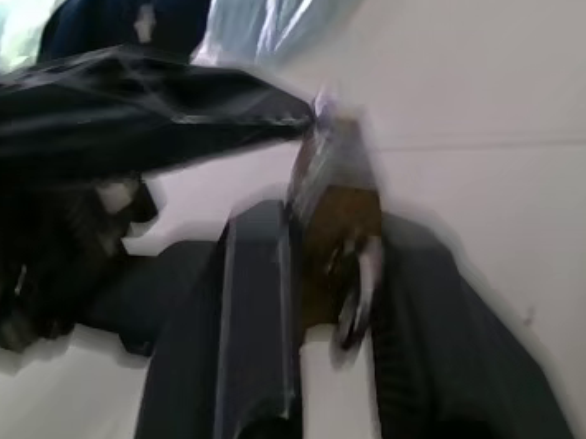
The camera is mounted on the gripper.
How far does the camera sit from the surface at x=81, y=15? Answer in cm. Approx. 98.6 centimetres
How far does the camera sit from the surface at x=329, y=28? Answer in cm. Approx. 52.9 centimetres
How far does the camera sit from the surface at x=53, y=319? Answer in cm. Approx. 14.7 centimetres
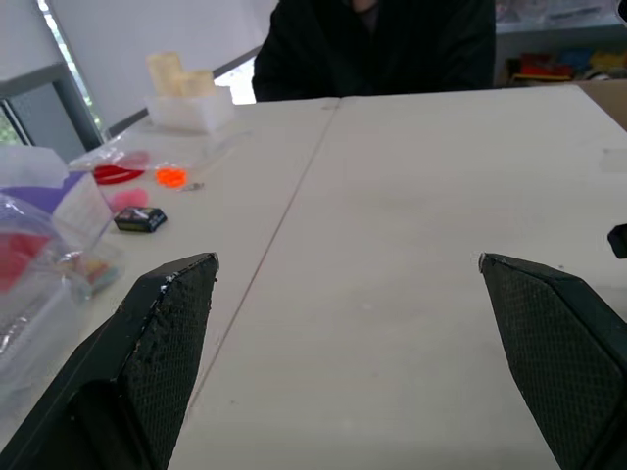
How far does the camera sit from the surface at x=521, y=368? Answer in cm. Approx. 8.2 centimetres
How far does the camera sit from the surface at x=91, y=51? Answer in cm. Approx. 85.3 centimetres
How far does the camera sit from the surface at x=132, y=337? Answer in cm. Approx. 6.1 centimetres
